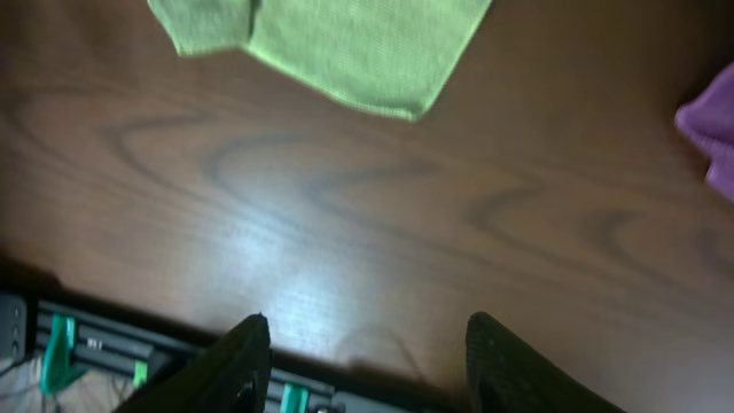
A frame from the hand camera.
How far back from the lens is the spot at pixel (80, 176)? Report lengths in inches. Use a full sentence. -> From the viewpoint of this photo, the spot at pixel (80, 176) is 13.8 in away.
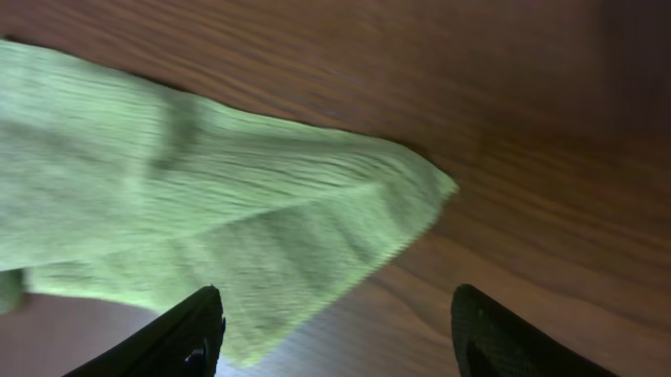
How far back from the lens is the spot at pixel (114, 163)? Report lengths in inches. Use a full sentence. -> From the viewpoint of this photo, the spot at pixel (114, 163) is 7.8 in away.
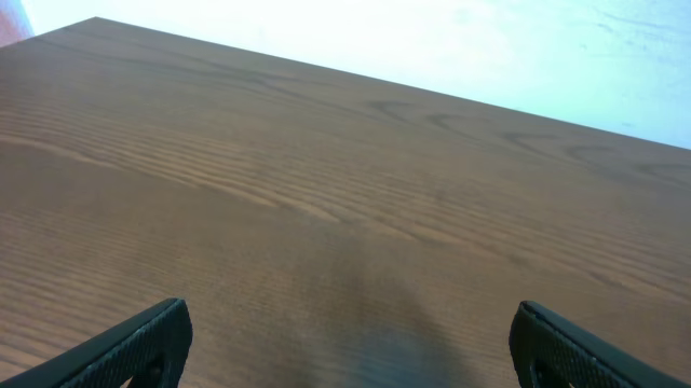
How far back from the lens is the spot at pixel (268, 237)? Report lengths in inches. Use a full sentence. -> From the viewpoint of this photo, the spot at pixel (268, 237) is 11.9 in away.
